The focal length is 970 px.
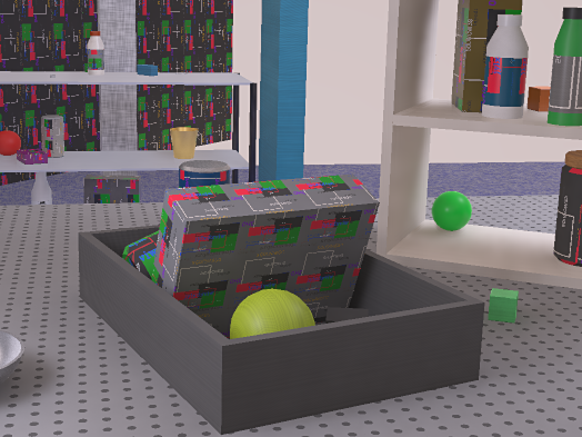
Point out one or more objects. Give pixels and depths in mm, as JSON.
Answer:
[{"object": "bottle", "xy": [570, 69], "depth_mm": 1138}, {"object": "box", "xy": [263, 244], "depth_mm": 918}]

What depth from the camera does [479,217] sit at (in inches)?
60.09

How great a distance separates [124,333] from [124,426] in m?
0.192

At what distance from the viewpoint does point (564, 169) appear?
121.7 centimetres

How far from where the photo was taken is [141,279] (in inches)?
35.83

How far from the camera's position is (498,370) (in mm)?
912

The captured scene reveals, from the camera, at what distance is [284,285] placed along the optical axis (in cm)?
96.4

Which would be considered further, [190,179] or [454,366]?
[190,179]

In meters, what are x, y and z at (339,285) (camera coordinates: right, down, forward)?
(0.050, 0.069, 1.000)

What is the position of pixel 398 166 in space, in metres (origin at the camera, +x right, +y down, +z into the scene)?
(0.140, -0.068, 1.261)

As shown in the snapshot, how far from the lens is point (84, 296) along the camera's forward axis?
1.071 m

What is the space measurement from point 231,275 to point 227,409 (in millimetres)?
186

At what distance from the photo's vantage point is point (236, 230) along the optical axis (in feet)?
2.929

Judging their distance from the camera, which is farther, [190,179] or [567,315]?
[190,179]

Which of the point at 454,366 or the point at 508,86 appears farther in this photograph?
the point at 508,86

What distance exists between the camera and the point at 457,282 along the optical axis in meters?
1.182

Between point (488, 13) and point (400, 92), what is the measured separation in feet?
0.486

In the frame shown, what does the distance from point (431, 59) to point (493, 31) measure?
0.152 metres
